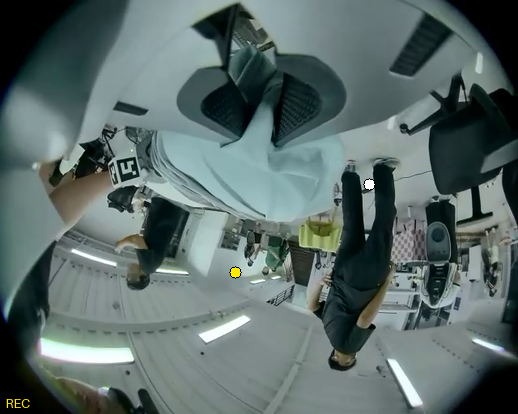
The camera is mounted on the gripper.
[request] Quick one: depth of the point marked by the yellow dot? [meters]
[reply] ~4.56m.
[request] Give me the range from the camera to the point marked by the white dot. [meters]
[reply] ~1.10m.
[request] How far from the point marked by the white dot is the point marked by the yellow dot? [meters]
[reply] ~5.10m.
